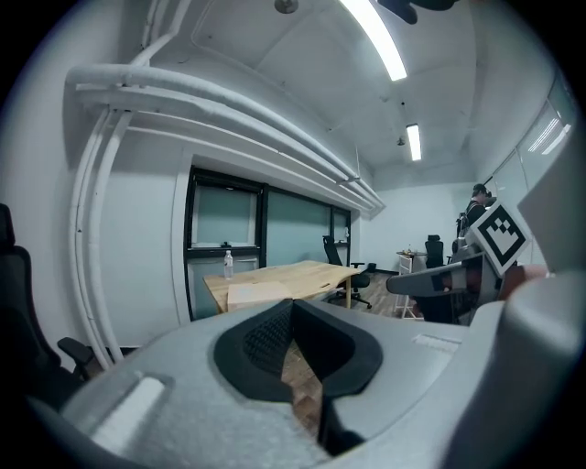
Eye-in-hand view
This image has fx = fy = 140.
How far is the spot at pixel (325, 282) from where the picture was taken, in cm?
106.1 centimetres

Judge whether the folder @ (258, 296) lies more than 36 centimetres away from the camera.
Yes

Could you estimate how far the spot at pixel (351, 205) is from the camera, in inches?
122.9 inches

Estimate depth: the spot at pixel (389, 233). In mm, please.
3628 millimetres

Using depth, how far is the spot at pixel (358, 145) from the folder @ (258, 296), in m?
3.750 metres

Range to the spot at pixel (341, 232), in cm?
340.0 centimetres

